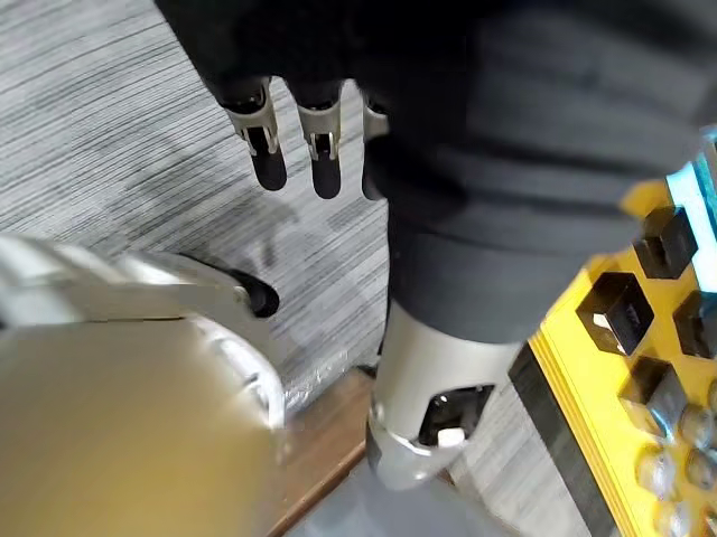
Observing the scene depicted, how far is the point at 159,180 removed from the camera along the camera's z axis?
0.571m

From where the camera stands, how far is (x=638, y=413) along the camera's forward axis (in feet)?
1.884

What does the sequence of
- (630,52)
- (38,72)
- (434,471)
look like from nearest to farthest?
(630,52), (434,471), (38,72)

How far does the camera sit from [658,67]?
0.160 feet

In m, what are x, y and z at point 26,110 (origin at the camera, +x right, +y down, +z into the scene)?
(-0.523, -0.258, 0.513)

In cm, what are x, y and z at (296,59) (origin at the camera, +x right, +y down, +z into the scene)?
(-1.6, -5.0, 7.8)

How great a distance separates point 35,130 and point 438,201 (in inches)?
28.61

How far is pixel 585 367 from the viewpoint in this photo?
55.3cm

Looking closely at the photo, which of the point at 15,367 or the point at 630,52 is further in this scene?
the point at 15,367

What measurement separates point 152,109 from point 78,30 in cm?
15.4

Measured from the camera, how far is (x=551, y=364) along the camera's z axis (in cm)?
55.9

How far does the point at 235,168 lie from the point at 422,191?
2.064 feet

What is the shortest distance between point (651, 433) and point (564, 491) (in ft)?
1.263

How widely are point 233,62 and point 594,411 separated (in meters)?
0.683

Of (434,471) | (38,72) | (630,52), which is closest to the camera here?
(630,52)

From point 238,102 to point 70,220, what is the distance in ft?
1.933

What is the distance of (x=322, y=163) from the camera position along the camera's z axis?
166 mm

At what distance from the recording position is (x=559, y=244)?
0.063m

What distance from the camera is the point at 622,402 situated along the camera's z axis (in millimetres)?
575

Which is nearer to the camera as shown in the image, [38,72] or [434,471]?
[434,471]

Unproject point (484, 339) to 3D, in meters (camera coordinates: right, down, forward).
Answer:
(0.026, 0.014, 0.076)

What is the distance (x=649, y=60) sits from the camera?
4.9 centimetres
